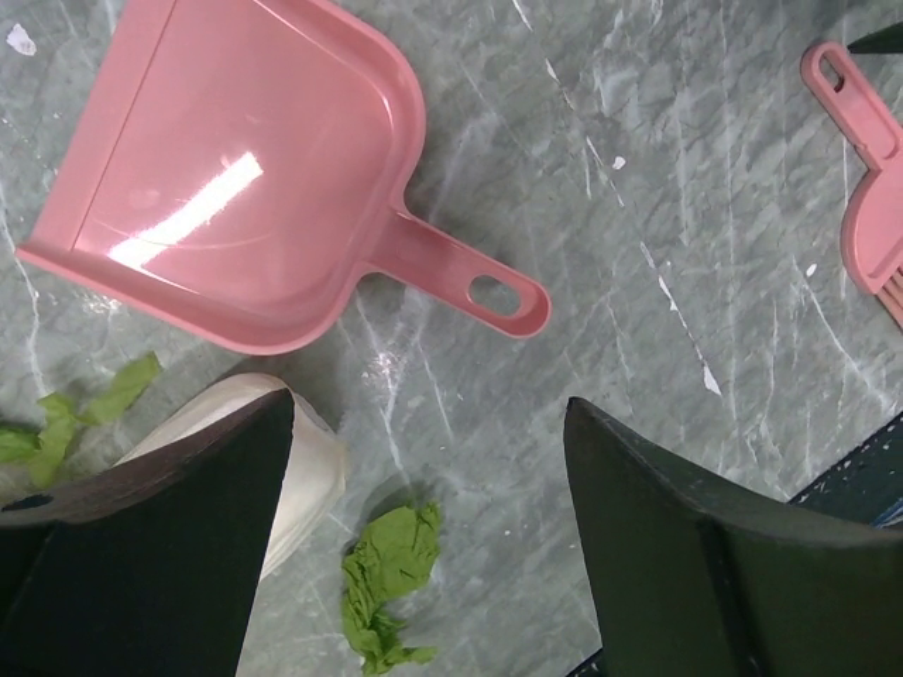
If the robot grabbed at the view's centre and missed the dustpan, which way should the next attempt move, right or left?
Left
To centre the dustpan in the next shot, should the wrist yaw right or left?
Left
